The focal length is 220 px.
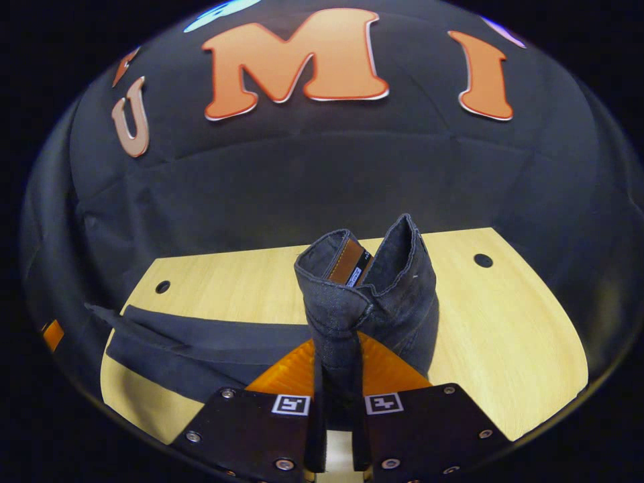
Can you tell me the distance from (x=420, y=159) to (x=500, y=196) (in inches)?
11.92

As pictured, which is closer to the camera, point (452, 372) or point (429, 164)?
point (452, 372)

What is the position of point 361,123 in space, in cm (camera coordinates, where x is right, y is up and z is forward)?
(7.5, 26.8, 36.5)

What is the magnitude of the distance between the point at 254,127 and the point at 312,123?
0.121 m

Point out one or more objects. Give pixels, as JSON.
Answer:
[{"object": "pale wood-grain tabletop", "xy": [506, 349]}]

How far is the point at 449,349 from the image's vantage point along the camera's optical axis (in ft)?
0.846

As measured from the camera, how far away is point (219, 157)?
0.425 meters

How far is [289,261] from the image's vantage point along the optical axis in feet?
1.733

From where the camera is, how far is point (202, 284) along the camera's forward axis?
49.4cm

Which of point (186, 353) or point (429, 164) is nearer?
point (186, 353)

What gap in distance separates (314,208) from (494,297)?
469 mm

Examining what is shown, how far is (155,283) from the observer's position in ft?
1.683

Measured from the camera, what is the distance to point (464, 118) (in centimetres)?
32.7

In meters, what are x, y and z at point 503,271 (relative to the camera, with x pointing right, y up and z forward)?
(0.426, -0.077, 0.368)

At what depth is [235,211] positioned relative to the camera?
0.528 m

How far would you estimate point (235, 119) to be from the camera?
0.358 metres

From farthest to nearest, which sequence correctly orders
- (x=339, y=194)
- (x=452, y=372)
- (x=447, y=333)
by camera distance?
(x=339, y=194) > (x=447, y=333) > (x=452, y=372)

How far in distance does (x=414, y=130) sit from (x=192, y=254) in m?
0.753
